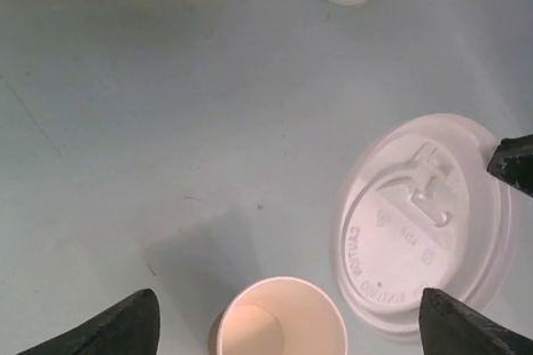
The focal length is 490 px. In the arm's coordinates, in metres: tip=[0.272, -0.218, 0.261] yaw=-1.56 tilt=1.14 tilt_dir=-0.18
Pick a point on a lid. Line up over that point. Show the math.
Lid: at (428, 214)
Going straight down, the gripper lands at: (171, 330)
Error right in the picture ≈ 0.070 m
Error up in the picture ≈ 0.038 m
Picture right, in the arm's axes = (cos(yaw), sin(yaw)) = (cos(-1.56), sin(-1.56)) = (0.011, -1.000)
Picture up, in the arm's axes = (-sin(yaw), cos(yaw)) = (1.000, 0.011)
Move = error right · picture right + error up · picture up = 0.070 · (0.011, -1.000) + 0.038 · (1.000, 0.011) = (0.039, -0.070) m
Target = tip + move = (0.272, -0.218) + (0.039, -0.070) = (0.311, -0.288) m
Length of the move = √(0.039² + (-0.070)²) = 0.080 m
Already lined up (within 0.02 m)? 0.080 ≥ 0.02, so no
